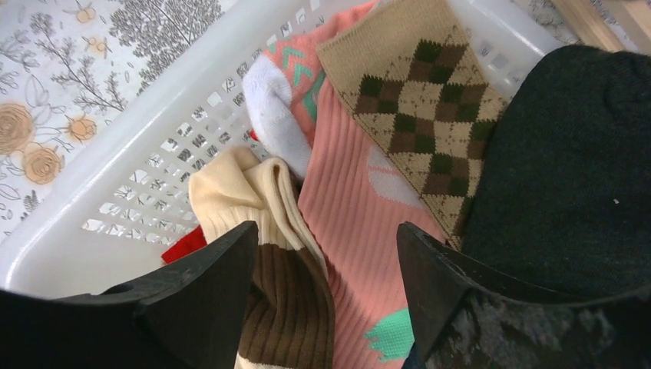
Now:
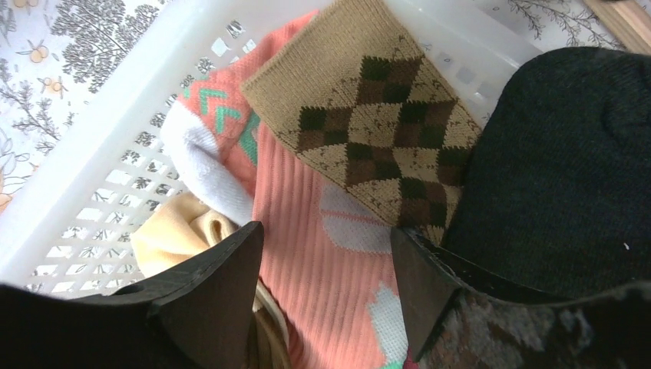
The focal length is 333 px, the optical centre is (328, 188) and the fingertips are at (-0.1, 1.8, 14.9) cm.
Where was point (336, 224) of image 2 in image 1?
[381, 177]
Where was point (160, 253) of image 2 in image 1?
[214, 195]
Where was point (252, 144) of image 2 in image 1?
[312, 103]
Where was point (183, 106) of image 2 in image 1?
[269, 59]
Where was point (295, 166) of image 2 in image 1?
[349, 124]
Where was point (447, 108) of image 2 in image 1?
[479, 90]
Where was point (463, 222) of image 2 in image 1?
[486, 190]
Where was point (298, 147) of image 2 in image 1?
[355, 109]
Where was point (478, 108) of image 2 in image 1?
[505, 90]
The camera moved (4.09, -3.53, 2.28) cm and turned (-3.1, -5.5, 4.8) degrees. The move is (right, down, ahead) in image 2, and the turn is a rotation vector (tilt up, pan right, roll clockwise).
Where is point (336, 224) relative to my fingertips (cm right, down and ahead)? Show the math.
Match in image 1: (381, 177)
Lens distortion: small
Corrected for the turn = (381, 177) rotated by (3.1, 5.5, -4.8) degrees = (413, 153)
Parallax in x = 413 − 336 = 77 px
Pixels from centre = 413 − 328 = 85 px
Depth = (focal length × move right − pixels from centre × move ahead) / parallax = (333 × 4.09 − 85 × 2.28) / 77 = (1361.97 − 193.8) / 77 = 1168.17 / 77 = 15.2 cm
Right of the camera = (x − centre x) × depth / focal length = (336 − 328) × 15.2 / 333 = 0.4 cm
Down from the camera = (y − centre y) × depth / focal length = (224 − 188) × 15.2 / 333 = 1.6 cm
From the fingertips = (right, down, depth) − fingertips = (0.4, 1.6, 15.2) − (-0.1, 1.8, 14.9) = (0.5, -0.2, 0.3) cm
Between the fingers? yes
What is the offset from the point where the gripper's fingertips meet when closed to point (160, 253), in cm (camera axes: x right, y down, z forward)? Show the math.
Match in image 1: (214, 195)
Lens distortion: small
Corrected for the turn = (214, 195) rotated by (3.1, 5.5, -4.8) degrees = (249, 185)
Parallax in x = 249 − 160 = 89 px
Pixels from centre = 249 − 328 = -79 px
Depth = (focal length × move right − pixels from centre × move ahead) / parallax = (333 × 4.09 − (-79) × 2.28) / 89 = (1361.97 − (-180.12)) / 89 = 1542.09 / 89 = 17.3 cm
Right of the camera = (x − centre x) × depth / focal length = (160 − 328) × 17.3 / 333 = -8.7 cm
Down from the camera = (y − centre y) × depth / focal length = (253 − 188) × 17.3 / 333 = 3.4 cm
From the fingertips = (right, down, depth) − fingertips = (-8.7, 3.4, 17.3) − (-0.1, 1.8, 14.9) = (-8.6, 1.6, 2.4) cm
Between the fingers? no
